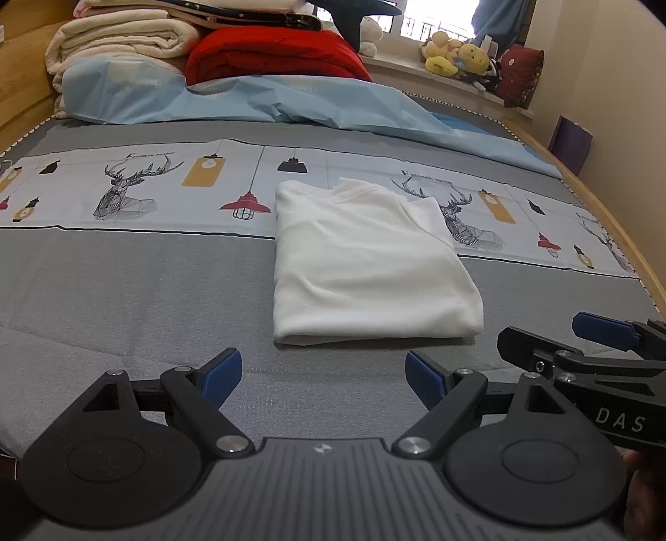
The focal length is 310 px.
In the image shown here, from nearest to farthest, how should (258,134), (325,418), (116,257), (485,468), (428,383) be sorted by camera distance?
(485,468), (428,383), (325,418), (116,257), (258,134)

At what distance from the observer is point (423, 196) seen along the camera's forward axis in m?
0.580

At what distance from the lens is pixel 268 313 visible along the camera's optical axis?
13.44 inches

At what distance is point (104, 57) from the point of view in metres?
0.573

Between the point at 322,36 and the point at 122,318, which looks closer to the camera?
the point at 122,318

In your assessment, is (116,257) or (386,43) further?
(386,43)

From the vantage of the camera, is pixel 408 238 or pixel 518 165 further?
pixel 518 165

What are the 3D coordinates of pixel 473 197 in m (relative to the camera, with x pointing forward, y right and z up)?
(0.624, 0.334, 0.182)

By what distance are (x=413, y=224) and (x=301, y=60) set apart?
0.653 meters

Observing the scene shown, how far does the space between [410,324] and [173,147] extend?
2.029ft

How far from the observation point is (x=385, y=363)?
31.6 centimetres

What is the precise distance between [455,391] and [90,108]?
1109mm

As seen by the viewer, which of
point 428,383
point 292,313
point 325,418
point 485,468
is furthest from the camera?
point 292,313

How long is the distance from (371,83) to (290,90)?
0.758 ft

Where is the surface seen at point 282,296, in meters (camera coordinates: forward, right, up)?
(0.324, -0.045, -0.019)

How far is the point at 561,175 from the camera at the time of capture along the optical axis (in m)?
0.896

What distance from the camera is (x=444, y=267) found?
0.355m

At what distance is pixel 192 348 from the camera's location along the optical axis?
29.7 centimetres

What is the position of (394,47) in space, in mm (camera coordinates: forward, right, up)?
(1606, 460, 1540)

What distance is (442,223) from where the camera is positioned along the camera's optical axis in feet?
1.361

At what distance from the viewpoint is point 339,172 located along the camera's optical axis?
596mm

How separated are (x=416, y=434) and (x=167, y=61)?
3.558 feet

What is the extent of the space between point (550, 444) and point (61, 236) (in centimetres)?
58.9
